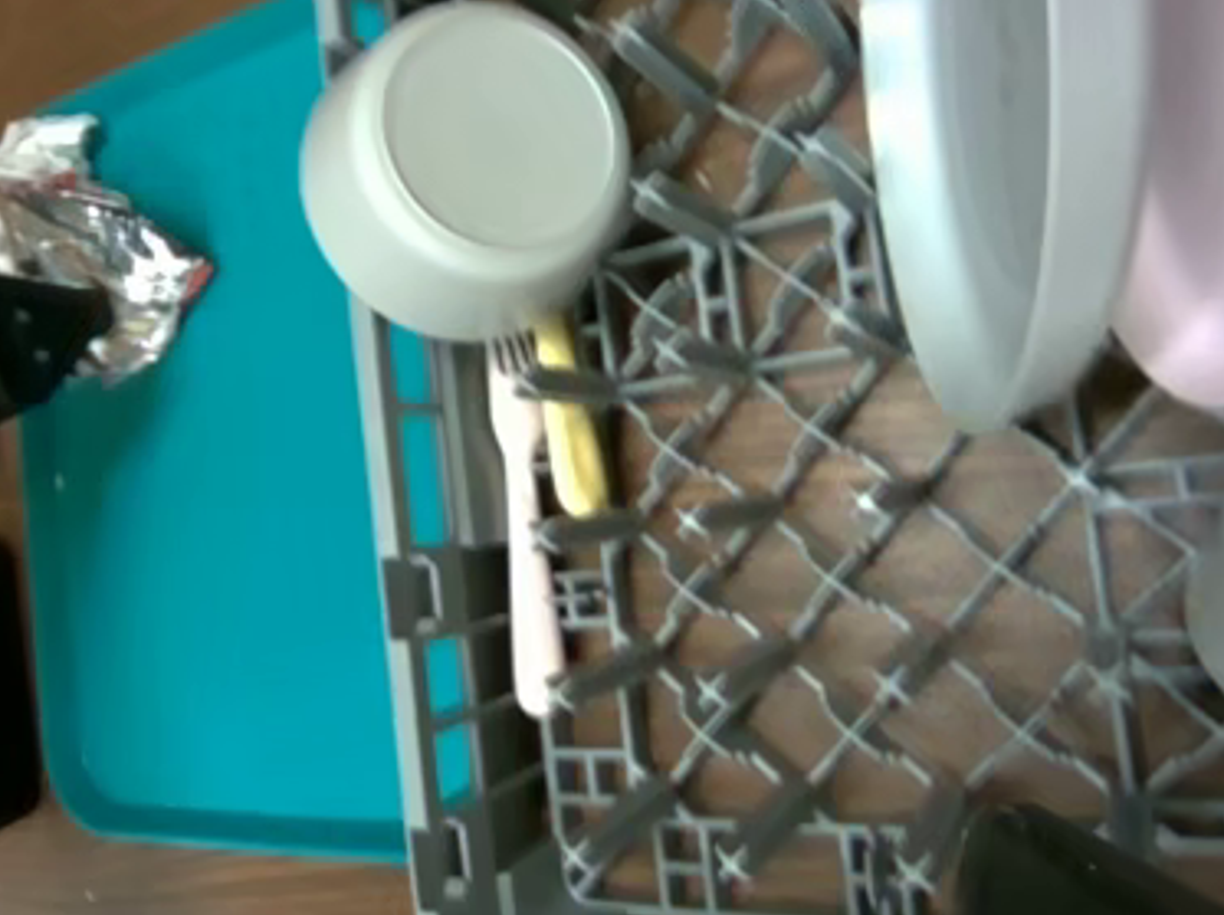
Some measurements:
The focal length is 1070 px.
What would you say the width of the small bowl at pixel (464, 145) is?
Measured across, the small bowl at pixel (464, 145) comes to 112 millimeters.
